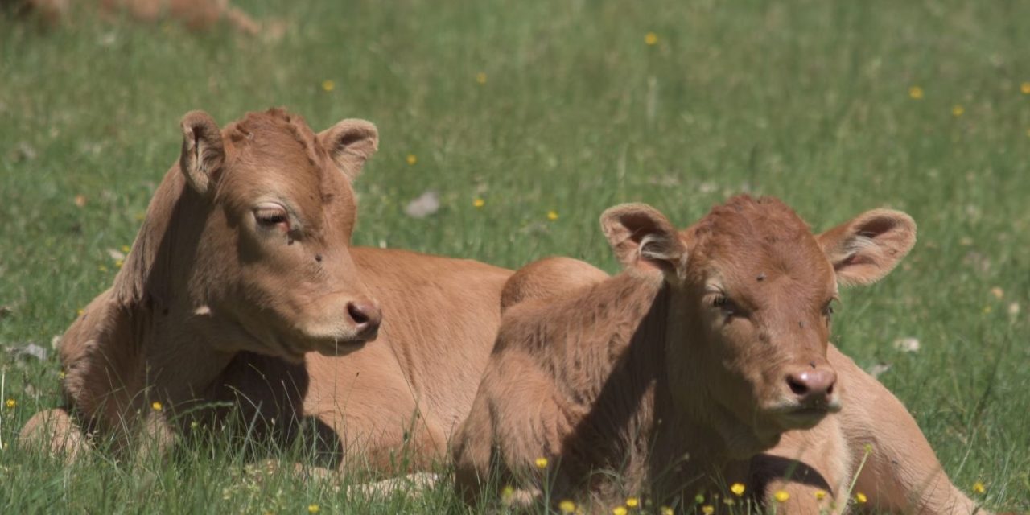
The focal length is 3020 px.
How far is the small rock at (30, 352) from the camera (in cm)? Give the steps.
Edge pixels: (13, 348), (47, 358)
True size ~ 16.5 cm
Size in the image = sqrt((47 - 13)**2 + (358 - 348)**2) = 35 px
Distance from the camera = focal length * true size / size in the image = 3020 * 16.5 / 35 = 1423.7 cm
